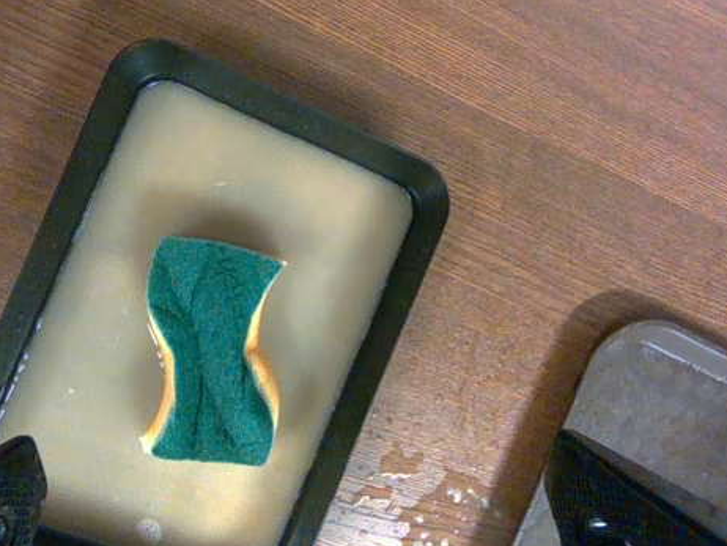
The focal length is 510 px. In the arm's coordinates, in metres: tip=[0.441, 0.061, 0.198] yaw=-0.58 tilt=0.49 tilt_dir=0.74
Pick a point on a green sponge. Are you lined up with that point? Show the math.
Green sponge: at (211, 279)
Going straight down, the gripper lands at: (253, 350)
Error right in the image ≈ -0.022 m
Error up in the image ≈ 0.038 m
Image right, in the arm's axes = (cos(yaw), sin(yaw)) = (cos(-0.58), sin(-0.58)) = (0.836, -0.548)
Image up, in the arm's axes = (-sin(yaw), cos(yaw)) = (0.548, 0.836)
Move = error right × image right + error up × image up = -0.022 × (0.836, -0.548) + 0.038 × (0.548, 0.836) = (0.002, 0.044) m
New position = tip + move = (0.441, 0.061) + (0.002, 0.044) = (0.443, 0.105) m
Length of the move = √(0.002² + 0.044²) = 0.044 m
Lined up (within 0.02 m)? 0.044 ≥ 0.02, so no
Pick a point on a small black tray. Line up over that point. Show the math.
Small black tray: at (156, 60)
Going straight down, the gripper lands at: (253, 350)
Error right in the image ≈ -0.053 m
Error up in the image ≈ 0.153 m
Image right, in the arm's axes = (cos(yaw), sin(yaw)) = (cos(-0.58), sin(-0.58)) = (0.836, -0.548)
Image up, in the arm's axes = (-sin(yaw), cos(yaw)) = (0.548, 0.836)
Move = error right × image right + error up × image up = -0.053 × (0.836, -0.548) + 0.153 × (0.548, 0.836) = (0.040, 0.157) m
New position = tip + move = (0.441, 0.061) + (0.040, 0.157) = (0.481, 0.218) m
Length of the move = √(0.040² + 0.157²) = 0.162 m
Lined up before moving (within 0.02 m)? 0.162 ≥ 0.02, so no
